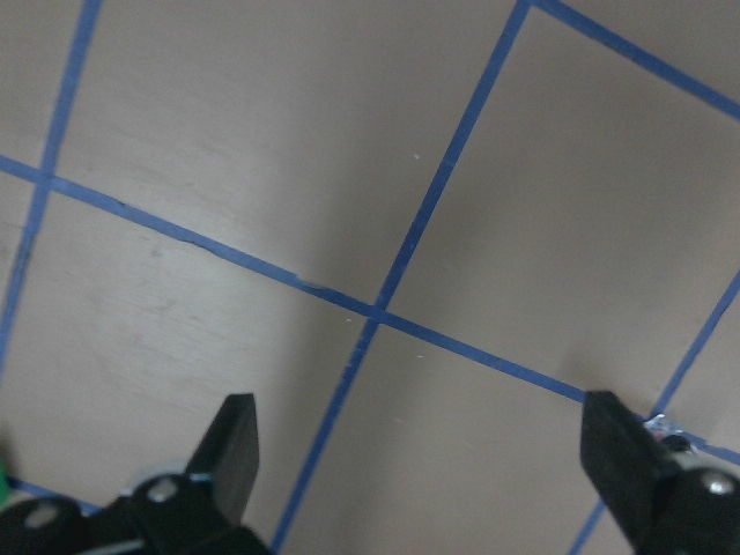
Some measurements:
Q1. Can you tell how far pixel (38, 60) is from the camera? Reply in plain English.
A1. The camera is separated from pixel (38, 60) by 301 mm.

Q2. How far is pixel (150, 30) from me, looking through this camera? Reply in plain English.
A2. The z-distance from the camera to pixel (150, 30) is 303 mm.

Q3. How far is it from pixel (475, 222) over to pixel (628, 44)? Reply in plain English.
A3. The Euclidean distance from pixel (475, 222) to pixel (628, 44) measures 144 mm.

